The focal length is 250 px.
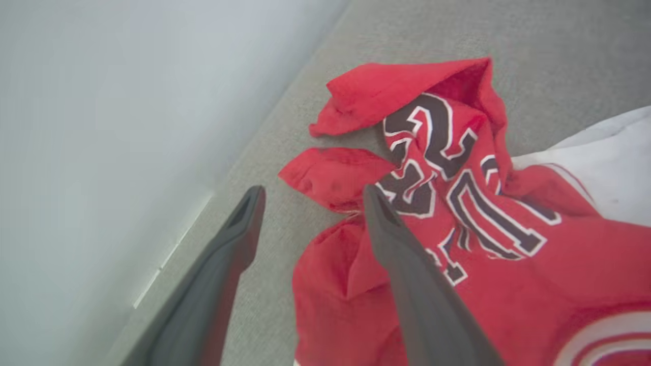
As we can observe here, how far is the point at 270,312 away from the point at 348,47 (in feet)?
0.93

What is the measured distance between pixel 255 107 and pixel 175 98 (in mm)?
127

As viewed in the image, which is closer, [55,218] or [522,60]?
[522,60]

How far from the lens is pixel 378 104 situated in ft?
0.65

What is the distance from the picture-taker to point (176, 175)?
1.247 feet

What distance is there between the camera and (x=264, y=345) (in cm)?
19.1

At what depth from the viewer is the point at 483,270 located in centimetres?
16.9

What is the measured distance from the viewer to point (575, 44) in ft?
0.70

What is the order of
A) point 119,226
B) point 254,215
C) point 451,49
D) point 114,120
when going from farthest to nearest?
point 119,226 → point 114,120 → point 451,49 → point 254,215

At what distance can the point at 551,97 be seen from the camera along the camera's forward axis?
0.660 feet

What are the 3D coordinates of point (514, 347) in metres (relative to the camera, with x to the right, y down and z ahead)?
(0.121, 0.112, 0.152)

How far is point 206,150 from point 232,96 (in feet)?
0.32

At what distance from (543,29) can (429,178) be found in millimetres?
204

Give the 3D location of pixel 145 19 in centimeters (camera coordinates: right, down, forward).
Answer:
(-18.3, -15.7, 24.1)

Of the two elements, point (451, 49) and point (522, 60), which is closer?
point (522, 60)

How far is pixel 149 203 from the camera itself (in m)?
0.37

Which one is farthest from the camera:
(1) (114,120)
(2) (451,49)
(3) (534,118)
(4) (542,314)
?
(1) (114,120)

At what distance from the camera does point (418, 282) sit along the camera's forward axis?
0.06 m

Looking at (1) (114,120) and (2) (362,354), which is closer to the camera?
(2) (362,354)

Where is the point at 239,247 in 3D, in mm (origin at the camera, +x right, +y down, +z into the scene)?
(-28, 23, 79)

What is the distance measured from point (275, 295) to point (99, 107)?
10.64 inches

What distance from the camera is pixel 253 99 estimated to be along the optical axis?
1.323 feet

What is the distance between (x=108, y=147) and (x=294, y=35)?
0.985 feet
